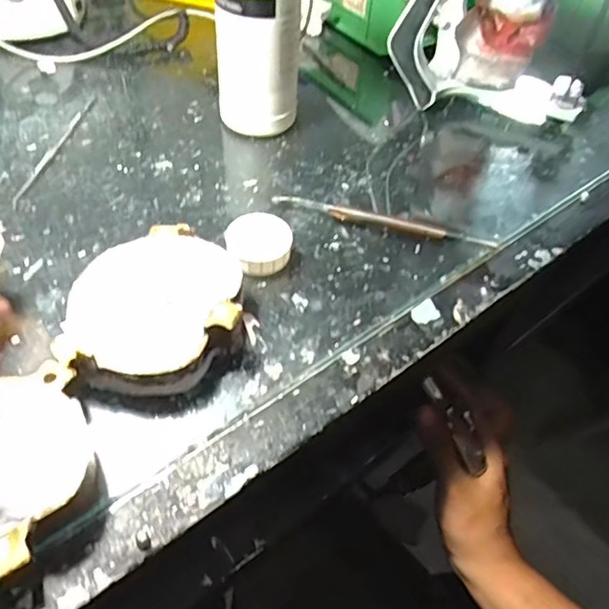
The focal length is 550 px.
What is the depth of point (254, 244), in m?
0.380
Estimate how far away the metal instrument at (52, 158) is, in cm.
45.8
